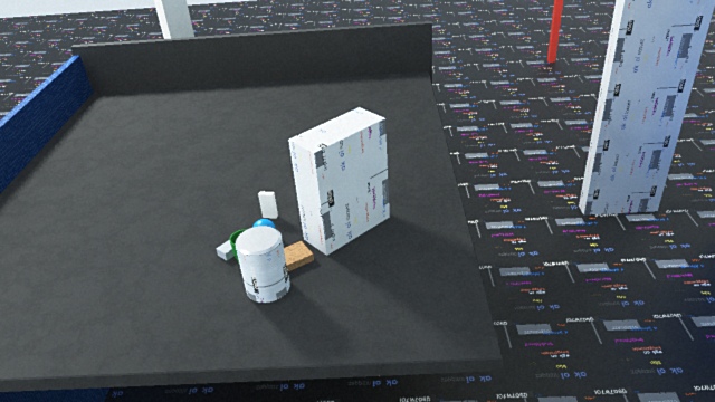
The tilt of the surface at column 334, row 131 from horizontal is 0°.
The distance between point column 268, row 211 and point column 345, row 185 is 21 centimeters.
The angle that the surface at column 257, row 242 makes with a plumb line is 90°.
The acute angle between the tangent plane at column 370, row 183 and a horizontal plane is 90°.
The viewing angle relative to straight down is 56°.
